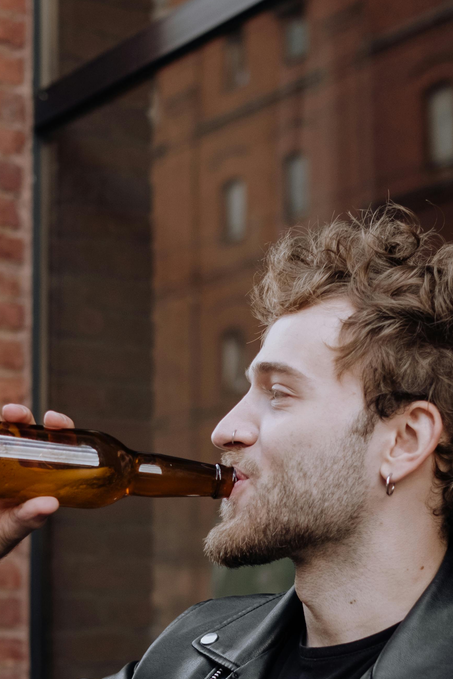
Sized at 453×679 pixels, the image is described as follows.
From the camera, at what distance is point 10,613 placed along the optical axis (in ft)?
9.51

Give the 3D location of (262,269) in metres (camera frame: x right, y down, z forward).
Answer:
(0.06, -0.12, 2.17)

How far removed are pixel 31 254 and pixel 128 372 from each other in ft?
1.32

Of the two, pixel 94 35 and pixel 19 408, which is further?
pixel 94 35

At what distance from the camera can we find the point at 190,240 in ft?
13.1

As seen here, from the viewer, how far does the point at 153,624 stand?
10.9 ft

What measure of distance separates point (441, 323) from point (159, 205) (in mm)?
1855

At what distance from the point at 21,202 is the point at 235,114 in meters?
2.90

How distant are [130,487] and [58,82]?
1.49 meters

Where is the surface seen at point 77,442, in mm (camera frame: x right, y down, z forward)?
(-233, 162, 1895)

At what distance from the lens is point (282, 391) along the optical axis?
1721mm

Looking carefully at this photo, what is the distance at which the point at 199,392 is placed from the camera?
446cm

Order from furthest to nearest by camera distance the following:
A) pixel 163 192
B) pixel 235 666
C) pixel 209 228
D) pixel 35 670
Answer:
pixel 209 228 → pixel 163 192 → pixel 35 670 → pixel 235 666

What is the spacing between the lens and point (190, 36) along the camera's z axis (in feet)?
9.10

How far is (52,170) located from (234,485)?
1.69m

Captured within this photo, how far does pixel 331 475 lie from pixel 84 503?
54cm

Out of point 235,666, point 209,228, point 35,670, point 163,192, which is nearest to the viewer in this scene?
point 235,666

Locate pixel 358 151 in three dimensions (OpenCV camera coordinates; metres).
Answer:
(1.58, -2.23, 14.81)

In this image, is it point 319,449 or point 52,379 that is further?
point 52,379

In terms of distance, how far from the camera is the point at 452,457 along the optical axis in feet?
5.65

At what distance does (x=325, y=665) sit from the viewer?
5.21 feet

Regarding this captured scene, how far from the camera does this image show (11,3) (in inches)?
127

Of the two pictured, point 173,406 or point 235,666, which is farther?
point 173,406
